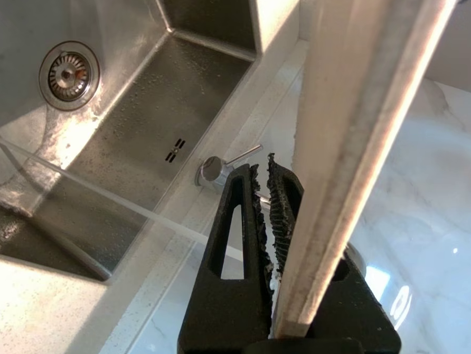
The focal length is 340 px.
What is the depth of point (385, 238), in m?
0.605
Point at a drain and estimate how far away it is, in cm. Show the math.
Location: (70, 68)
Endpoints: (69, 41), (69, 110)
Size in pixels = 110 - 41 = 69 px
Real size ≈ 11.4 cm
Distance = focal length × real size / size in pixels = 340 × 11.4 / 69 = 56.2 cm
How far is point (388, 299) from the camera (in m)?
0.562
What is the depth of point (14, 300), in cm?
37.5
